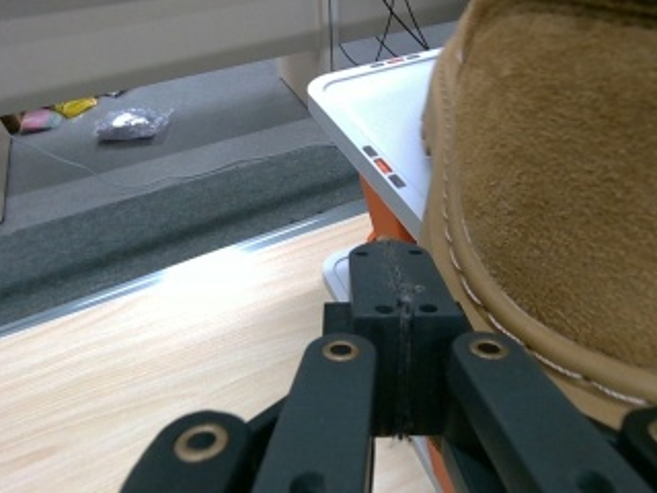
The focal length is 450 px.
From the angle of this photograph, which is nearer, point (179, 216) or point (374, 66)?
point (374, 66)

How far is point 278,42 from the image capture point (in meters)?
1.414

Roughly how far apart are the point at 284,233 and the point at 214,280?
92.6 cm

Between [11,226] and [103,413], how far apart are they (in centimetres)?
135.4

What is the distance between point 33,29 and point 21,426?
1.208m

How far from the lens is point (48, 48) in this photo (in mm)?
1193

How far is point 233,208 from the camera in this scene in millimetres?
1415

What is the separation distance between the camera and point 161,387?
32.2cm

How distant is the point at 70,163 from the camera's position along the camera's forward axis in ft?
5.298

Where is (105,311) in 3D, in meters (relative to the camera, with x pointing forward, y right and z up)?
(0.374, -0.182, -0.053)

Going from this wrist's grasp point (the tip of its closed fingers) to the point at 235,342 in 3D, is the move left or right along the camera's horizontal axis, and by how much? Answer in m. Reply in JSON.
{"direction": "left", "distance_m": 0.086}

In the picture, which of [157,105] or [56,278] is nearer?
[56,278]

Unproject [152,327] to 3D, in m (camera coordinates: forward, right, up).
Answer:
(0.359, -0.138, -0.064)

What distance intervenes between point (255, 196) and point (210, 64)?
0.420m

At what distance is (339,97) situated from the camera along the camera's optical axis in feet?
0.852

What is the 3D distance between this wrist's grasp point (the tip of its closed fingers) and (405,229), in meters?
0.096

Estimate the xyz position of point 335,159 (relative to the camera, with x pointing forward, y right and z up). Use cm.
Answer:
(159.7, 2.8, 31.1)

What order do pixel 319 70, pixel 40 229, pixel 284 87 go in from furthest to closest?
pixel 284 87 > pixel 319 70 > pixel 40 229

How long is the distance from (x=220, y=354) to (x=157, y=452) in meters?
0.296

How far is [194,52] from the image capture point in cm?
133.8

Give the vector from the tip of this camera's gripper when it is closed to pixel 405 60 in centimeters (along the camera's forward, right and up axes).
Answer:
(17.5, 3.5, 12.9)

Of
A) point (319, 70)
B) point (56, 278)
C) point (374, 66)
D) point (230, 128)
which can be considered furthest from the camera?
point (230, 128)

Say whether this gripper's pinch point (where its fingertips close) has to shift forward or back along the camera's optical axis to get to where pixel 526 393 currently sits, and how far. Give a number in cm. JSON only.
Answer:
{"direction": "back", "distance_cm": 5.2}

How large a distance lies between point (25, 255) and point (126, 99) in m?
0.915

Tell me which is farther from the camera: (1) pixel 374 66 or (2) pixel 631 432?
(1) pixel 374 66

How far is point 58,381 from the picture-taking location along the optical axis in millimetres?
330

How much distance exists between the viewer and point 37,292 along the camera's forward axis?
120.4 centimetres
